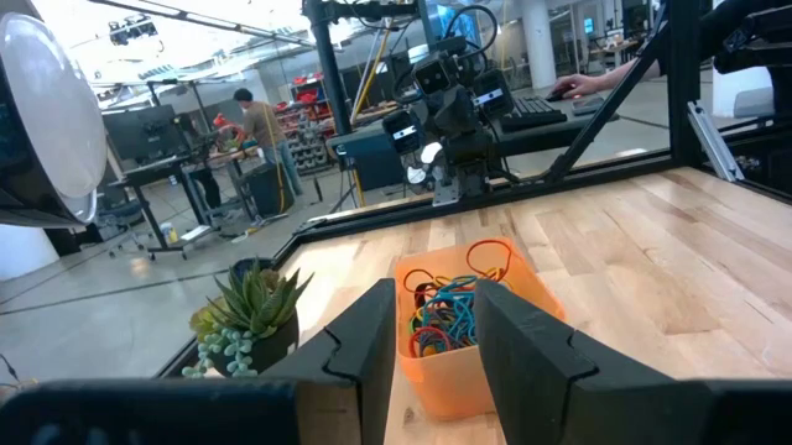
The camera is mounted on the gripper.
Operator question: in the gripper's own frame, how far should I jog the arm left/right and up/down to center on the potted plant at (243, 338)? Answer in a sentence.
The sideways and vertical offset from the gripper's axis to the potted plant at (243, 338) is 144 millimeters to the left and 150 millimeters down.

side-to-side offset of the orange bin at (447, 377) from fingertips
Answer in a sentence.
Laterally, the orange bin at (447, 377) lies away from the gripper tips by 19 millimeters to the right.

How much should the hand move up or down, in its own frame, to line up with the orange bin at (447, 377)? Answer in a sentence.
The TCP, moving up or down in the tool frame to center on the orange bin at (447, 377), needs to go 116 millimeters down.

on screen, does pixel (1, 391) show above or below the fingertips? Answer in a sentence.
In the picture, pixel (1, 391) is below the fingertips.

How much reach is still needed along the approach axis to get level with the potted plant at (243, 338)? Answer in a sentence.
The along-axis distance from the fingertips to the potted plant at (243, 338) works out to 190 millimeters.

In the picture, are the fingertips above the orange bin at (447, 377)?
Yes.

